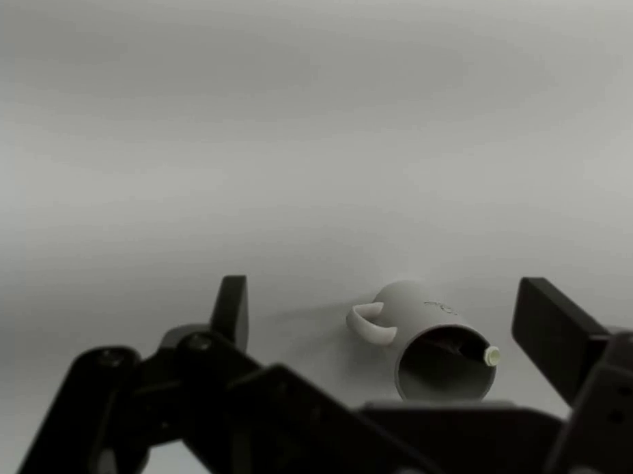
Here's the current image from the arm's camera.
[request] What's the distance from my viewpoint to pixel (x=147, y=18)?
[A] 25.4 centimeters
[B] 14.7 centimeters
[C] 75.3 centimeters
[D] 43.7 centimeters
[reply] [D]
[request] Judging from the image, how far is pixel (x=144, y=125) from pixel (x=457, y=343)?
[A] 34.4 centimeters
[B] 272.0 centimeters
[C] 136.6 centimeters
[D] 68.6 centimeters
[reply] [A]
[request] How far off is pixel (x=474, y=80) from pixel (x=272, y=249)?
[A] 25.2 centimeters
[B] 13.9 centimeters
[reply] [A]
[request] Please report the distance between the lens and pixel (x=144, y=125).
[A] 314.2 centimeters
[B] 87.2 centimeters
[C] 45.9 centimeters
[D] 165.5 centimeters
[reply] [C]
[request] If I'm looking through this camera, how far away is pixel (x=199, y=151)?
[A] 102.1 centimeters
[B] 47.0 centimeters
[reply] [B]
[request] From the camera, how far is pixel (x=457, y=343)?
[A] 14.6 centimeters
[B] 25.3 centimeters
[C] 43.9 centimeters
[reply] [C]
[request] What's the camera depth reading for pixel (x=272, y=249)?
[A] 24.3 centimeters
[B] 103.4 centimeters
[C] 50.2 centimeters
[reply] [C]
